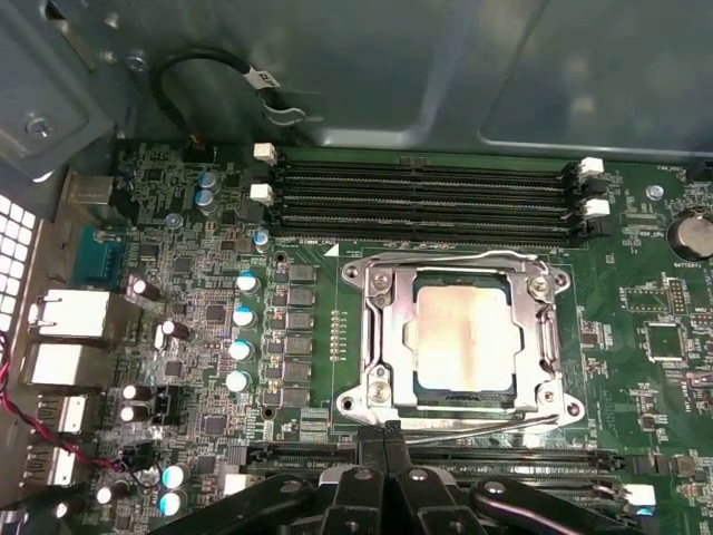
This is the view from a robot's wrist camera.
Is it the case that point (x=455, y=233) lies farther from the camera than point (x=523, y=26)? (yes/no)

Yes

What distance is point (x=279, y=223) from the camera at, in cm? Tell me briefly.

18.8 cm.

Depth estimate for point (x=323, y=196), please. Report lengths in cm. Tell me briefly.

Somewhere near 20.5 cm.

